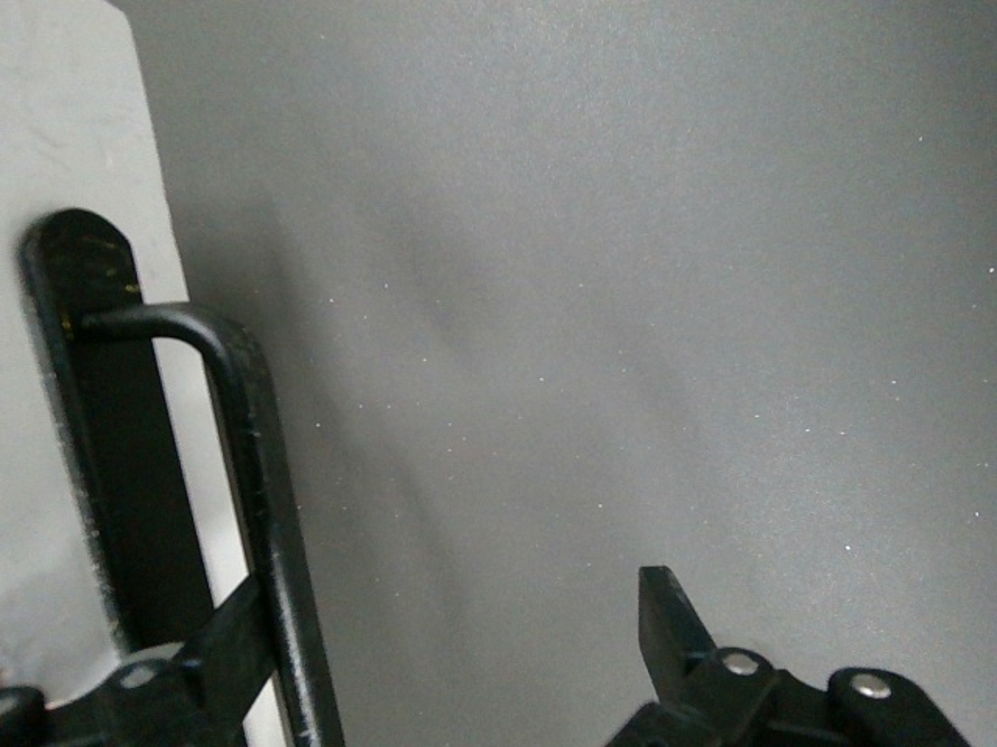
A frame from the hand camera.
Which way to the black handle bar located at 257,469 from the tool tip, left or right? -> left
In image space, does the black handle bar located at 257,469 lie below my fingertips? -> no
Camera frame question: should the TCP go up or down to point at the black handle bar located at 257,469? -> up
